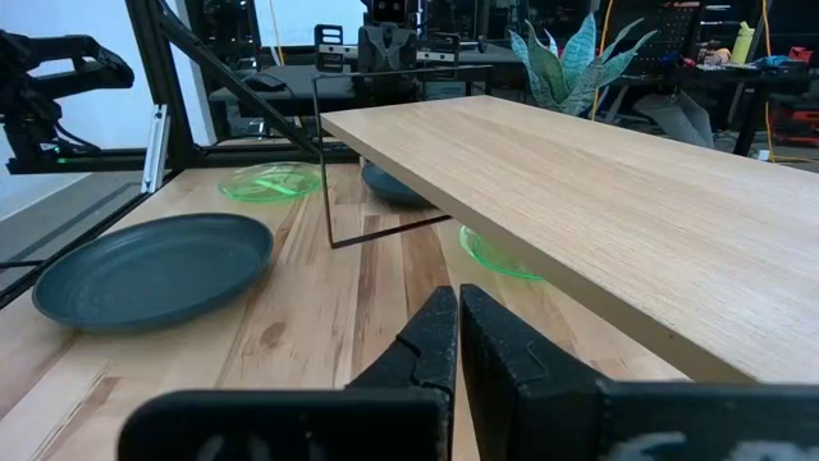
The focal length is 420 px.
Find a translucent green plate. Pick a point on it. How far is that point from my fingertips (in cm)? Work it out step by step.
Where the fingertips would meet: pixel (458, 302), depth ~ 10.9 cm
Translucent green plate: pixel (265, 183), depth ~ 64.4 cm
Ahead = object depth - fingertip depth = 64.4 - 10.9 = 53.5 cm
Right of the fingertips ~ -24.7 cm
Down from the fingertips ~ -9.3 cm
Distance = sqrt(ahead**2 + right**2 + down**2) = sqrt(53.5**2 + (-24.7)**2 + (-9.3)**2) = 59.7 cm
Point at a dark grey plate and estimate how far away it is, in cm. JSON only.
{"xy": [163, 270], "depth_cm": 41.2}
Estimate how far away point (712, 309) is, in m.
0.14
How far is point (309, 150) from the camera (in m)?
0.72
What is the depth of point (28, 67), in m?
0.68
